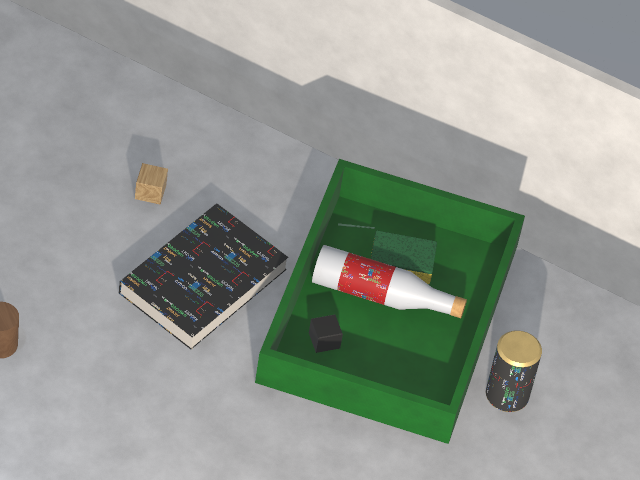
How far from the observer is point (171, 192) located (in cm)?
453.4

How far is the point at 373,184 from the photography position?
4515 mm

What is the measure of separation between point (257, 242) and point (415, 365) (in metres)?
0.311

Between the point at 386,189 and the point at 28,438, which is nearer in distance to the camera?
the point at 28,438

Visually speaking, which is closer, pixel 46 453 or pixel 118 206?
pixel 46 453

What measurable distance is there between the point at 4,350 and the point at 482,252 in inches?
30.08

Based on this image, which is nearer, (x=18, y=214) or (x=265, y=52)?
(x=18, y=214)

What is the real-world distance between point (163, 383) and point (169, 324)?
9.8cm

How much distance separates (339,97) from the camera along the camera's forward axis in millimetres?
4800

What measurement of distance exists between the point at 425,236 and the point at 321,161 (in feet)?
0.702

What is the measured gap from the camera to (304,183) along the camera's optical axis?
457.3 cm

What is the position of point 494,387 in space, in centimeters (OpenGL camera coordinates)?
(25.7, -21.7, -430.8)

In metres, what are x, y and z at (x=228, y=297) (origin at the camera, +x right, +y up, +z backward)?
(-0.137, -0.086, -4.378)

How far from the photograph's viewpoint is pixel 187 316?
14.265 ft

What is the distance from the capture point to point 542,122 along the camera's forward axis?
4598 millimetres

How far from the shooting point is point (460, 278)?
176.53 inches

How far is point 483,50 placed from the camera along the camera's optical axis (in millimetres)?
4552
